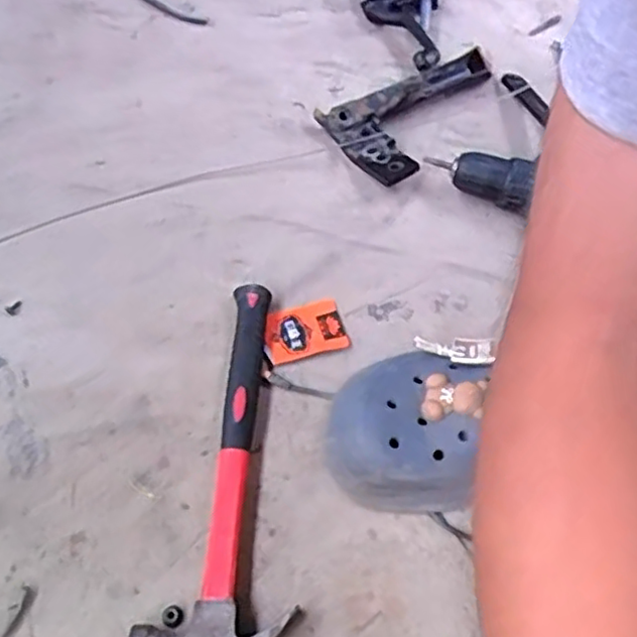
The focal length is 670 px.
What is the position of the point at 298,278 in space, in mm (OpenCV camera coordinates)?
(-17, -33, 564)

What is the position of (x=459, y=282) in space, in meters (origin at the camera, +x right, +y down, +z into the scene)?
(0.118, -0.030, 0.565)

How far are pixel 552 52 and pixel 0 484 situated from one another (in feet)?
2.25

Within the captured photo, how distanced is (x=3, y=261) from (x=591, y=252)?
1.584ft

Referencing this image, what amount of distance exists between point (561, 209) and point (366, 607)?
311 millimetres

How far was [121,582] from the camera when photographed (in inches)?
16.90

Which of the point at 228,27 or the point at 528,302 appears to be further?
the point at 228,27

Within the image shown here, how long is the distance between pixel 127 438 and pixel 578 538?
35.1cm

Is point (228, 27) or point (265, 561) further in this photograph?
point (228, 27)

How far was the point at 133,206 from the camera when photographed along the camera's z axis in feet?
1.93

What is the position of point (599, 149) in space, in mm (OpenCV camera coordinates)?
(84, -51, 204)

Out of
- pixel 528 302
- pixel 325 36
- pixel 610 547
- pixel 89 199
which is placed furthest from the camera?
pixel 325 36

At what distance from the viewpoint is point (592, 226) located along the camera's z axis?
21.0 centimetres

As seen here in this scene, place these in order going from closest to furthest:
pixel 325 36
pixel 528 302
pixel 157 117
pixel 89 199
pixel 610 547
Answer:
1. pixel 610 547
2. pixel 528 302
3. pixel 89 199
4. pixel 157 117
5. pixel 325 36

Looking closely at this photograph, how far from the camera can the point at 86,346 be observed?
1.698ft

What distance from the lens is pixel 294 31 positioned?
2.415 ft

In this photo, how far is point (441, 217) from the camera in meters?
0.61

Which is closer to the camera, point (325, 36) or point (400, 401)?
point (400, 401)

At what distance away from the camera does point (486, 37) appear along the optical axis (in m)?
0.75

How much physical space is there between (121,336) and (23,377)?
7.8 cm

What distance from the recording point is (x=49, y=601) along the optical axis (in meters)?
0.42

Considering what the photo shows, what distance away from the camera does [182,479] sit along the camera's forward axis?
469mm

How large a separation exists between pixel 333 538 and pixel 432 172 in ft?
1.14
